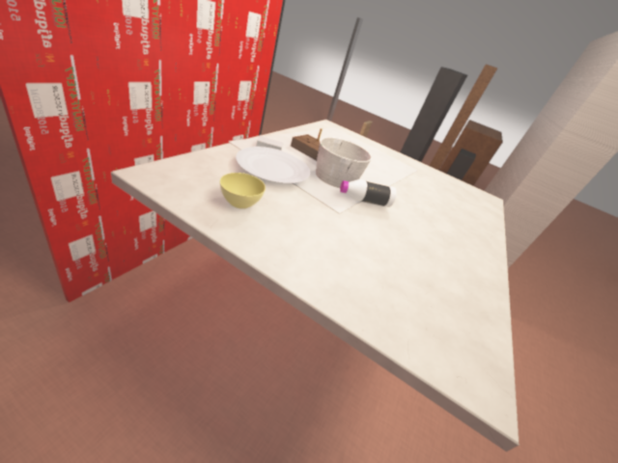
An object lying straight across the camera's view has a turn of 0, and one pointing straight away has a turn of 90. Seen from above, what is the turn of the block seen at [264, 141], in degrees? 3
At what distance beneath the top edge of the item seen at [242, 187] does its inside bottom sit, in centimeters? 4
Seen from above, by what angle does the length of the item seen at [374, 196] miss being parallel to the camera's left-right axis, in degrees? 4
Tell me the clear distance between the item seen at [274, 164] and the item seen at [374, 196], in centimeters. 8
